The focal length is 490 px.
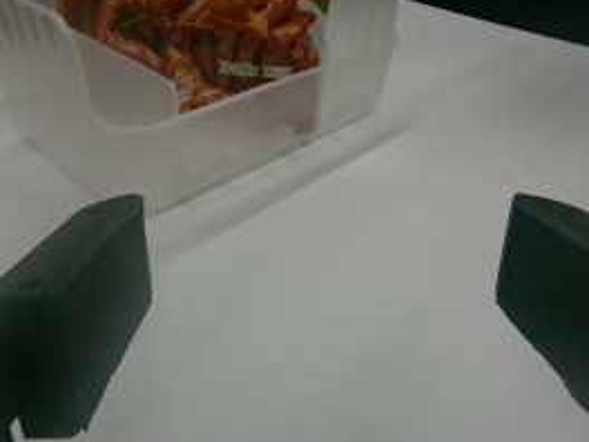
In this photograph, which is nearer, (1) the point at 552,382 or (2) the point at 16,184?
(1) the point at 552,382

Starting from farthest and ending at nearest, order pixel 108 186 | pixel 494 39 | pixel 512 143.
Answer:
pixel 494 39 > pixel 512 143 > pixel 108 186

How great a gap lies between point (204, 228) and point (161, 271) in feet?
0.117

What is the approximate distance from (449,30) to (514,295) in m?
0.599

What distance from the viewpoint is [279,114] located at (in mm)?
280

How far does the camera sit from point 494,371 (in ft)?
0.610

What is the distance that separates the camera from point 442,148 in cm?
34.2

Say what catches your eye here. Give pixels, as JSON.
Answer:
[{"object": "bin wall", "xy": [110, 108]}]

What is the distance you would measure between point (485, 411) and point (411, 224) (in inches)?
4.48

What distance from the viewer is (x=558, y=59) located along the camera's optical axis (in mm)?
550

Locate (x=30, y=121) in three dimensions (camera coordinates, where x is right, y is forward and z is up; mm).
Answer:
(-151, 277, 57)

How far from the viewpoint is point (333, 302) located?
0.685 feet

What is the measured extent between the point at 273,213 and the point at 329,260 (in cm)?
4.5

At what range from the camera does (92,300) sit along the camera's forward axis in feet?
0.248

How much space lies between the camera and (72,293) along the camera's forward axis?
2.75 inches

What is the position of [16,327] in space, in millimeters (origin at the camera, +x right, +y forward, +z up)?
(-39, 66, -15)

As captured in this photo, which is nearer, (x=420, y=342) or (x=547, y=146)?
(x=420, y=342)

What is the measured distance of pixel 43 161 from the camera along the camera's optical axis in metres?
0.286
